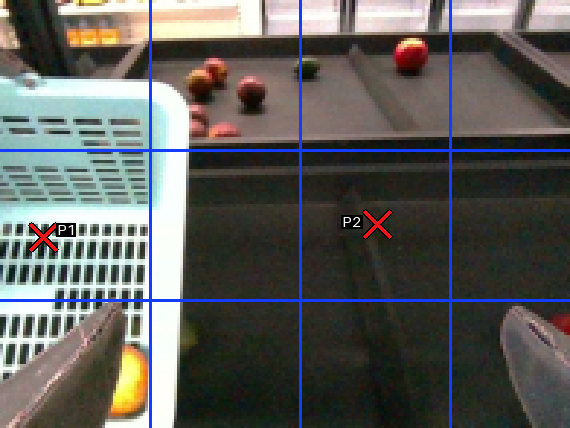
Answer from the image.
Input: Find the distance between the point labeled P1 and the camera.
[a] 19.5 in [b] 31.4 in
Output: a
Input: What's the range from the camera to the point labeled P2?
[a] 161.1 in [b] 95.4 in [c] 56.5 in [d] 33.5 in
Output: d
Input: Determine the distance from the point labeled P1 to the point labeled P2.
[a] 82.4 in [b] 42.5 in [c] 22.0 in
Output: c
